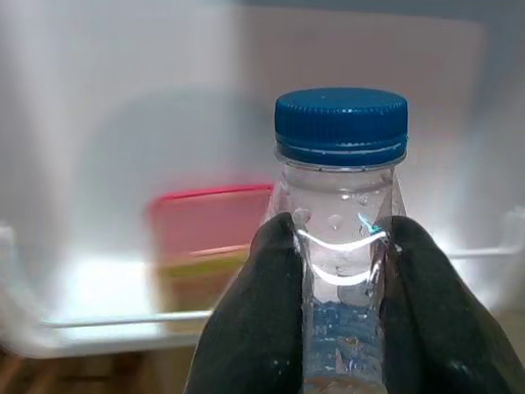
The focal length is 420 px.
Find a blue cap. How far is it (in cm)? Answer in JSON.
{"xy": [342, 124], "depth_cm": 7.6}
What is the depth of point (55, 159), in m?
0.26
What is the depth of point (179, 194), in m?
0.30
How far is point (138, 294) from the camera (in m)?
0.29
